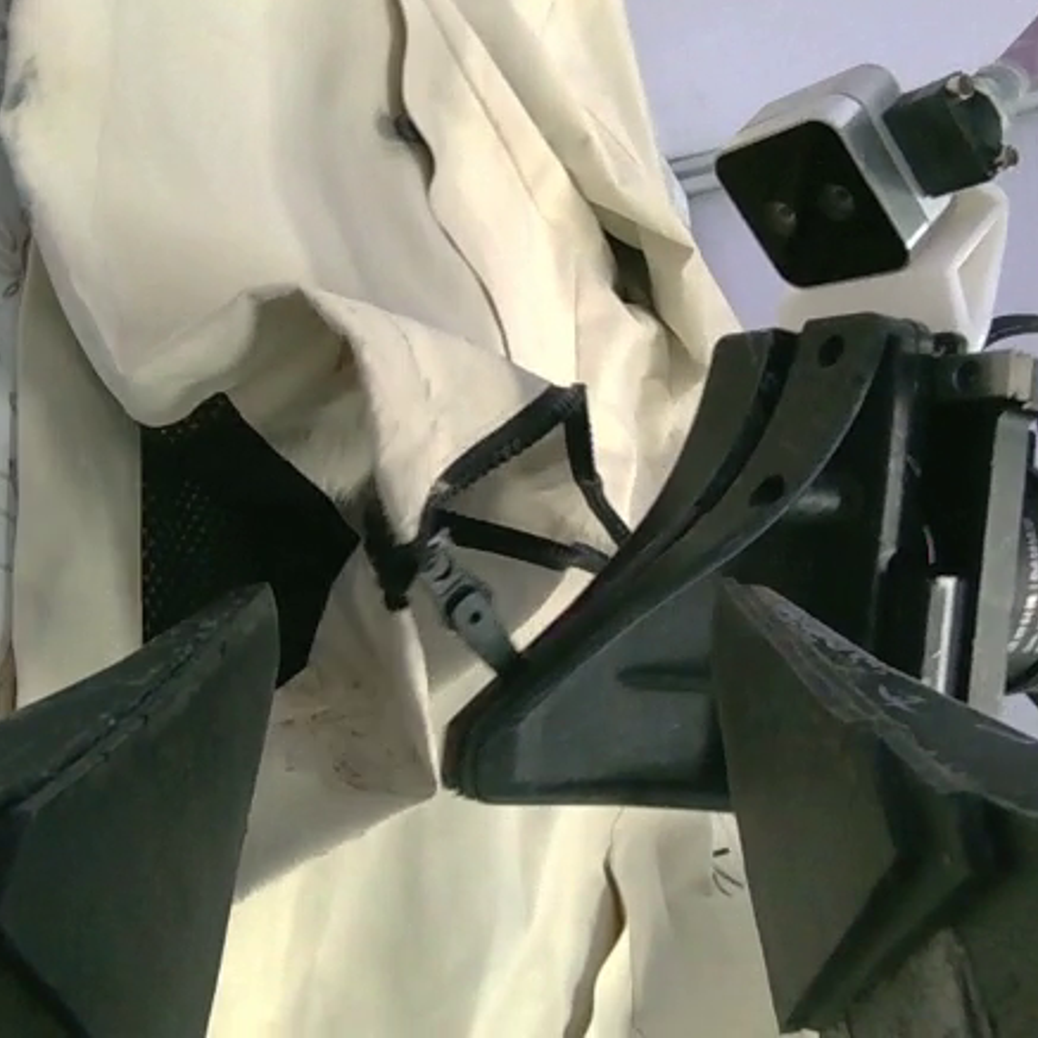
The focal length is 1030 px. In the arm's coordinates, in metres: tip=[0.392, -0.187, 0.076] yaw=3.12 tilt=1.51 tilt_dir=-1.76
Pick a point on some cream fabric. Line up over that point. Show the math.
Cream fabric: at (293, 17)
Going straight down, the gripper lands at: (141, 662)
Gap right in the picture ≈ -0.002 m
Gap up in the picture ≈ 0.161 m
Picture right, in the arm's axes = (cos(yaw), sin(yaw)) = (cos(3.12), sin(3.12)) = (-1.000, 0.022)
Picture up, in the arm's axes = (-sin(yaw), cos(yaw)) = (-0.022, -1.000)
Move = gap right × picture right + gap up × picture up = -0.002 × (-1.000, 0.022) + 0.161 × (-0.022, -1.000) = (-0.002, -0.161) m
New position = tip + move = (0.392, -0.187) + (-0.002, -0.161) = (0.390, -0.348) m
Length of the move = √((-0.002)² + (-0.161)²) = 0.161 m
Lined up to begin with (within 0.02 m)? 0.161 ≥ 0.02, so no
